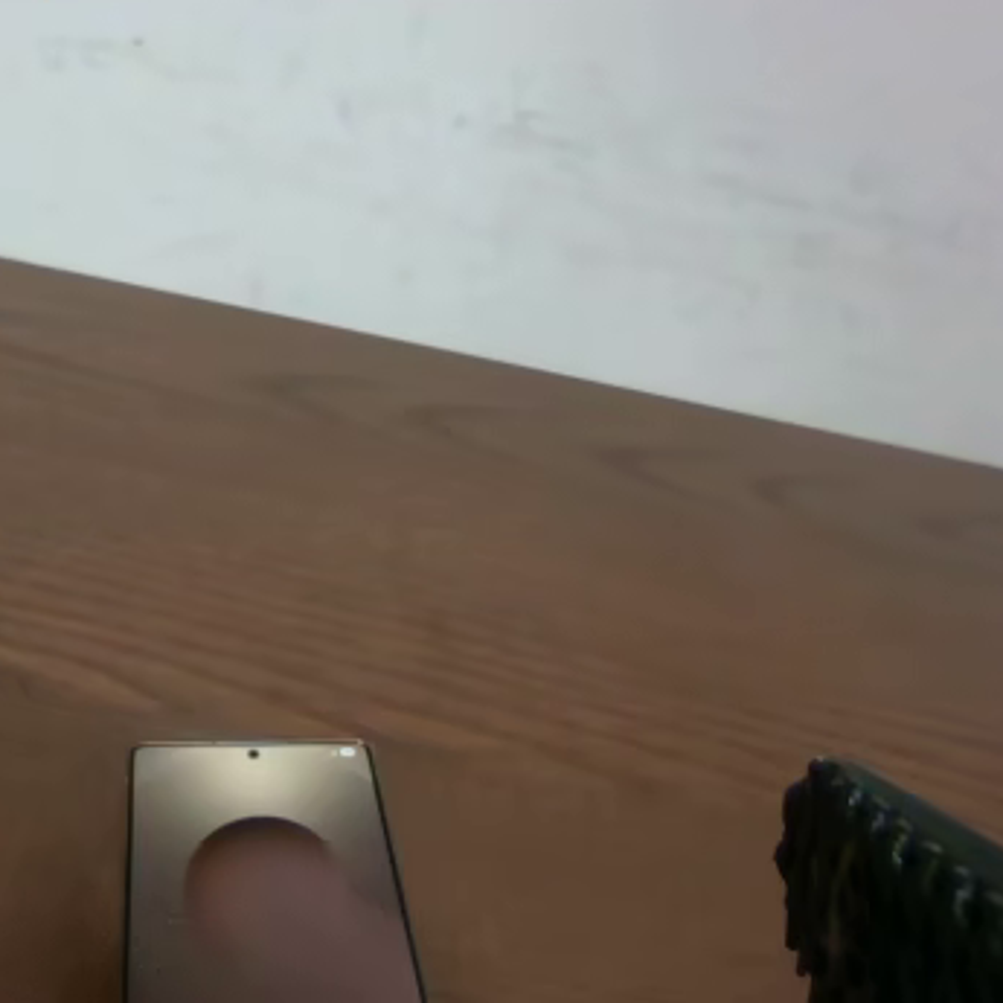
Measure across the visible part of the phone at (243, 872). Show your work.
True size ≈ 7.5 cm
Edge pixels: (129, 872), (396, 872)
Size in pixels = 396 − 129 = 267 px
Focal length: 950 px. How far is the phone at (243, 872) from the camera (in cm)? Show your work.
Distance = focal length × true size / size in pixels = 950 × 7.5 / 267 = 26.7 cm
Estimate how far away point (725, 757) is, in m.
0.353
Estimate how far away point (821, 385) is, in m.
0.629
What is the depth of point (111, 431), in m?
0.457
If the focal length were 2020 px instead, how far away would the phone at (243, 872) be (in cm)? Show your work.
Distance = focal length × true size / size in pixels = 2020 × 7.5 / 267 = 56.7 cm
